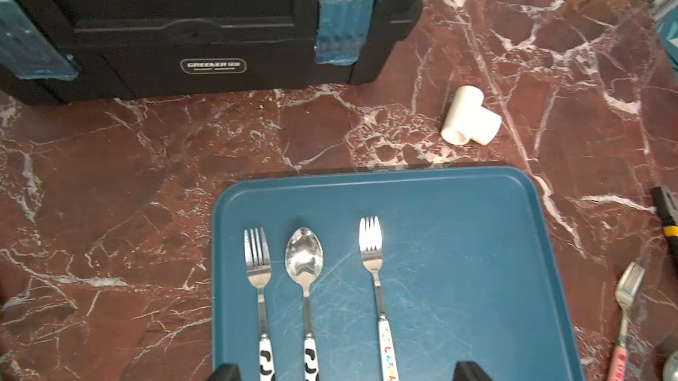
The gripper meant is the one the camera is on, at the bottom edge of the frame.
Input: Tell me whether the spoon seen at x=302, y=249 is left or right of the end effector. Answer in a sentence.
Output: From the hand's current position, the spoon seen at x=302, y=249 is to the left.
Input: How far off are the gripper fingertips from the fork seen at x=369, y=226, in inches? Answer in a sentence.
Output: Right now, the fork seen at x=369, y=226 is 9.7 in from the gripper tips.
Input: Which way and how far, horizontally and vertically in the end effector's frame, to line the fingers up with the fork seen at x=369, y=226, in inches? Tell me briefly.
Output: Move 1.0 in to the right and 3.6 in down.
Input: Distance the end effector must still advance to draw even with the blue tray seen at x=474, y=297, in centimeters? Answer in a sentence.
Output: Only counting the approach direction, the blue tray seen at x=474, y=297 is forward of the fingertip plane by 19.9 cm.
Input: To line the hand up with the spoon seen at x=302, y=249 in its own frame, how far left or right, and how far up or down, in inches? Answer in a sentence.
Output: The gripper should go 1.7 in to the left and 3.5 in down.
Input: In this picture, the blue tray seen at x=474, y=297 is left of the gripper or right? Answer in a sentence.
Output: Measured against the claw, the blue tray seen at x=474, y=297 lies right.
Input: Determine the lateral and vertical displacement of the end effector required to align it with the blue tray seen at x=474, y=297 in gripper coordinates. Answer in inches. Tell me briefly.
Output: It's 5.6 in to the right and 6.2 in down.
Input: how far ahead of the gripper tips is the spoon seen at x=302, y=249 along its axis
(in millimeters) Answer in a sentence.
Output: The forward distance from the fingertips along the gripper's pointing direction to the spoon seen at x=302, y=249 is 187 mm.
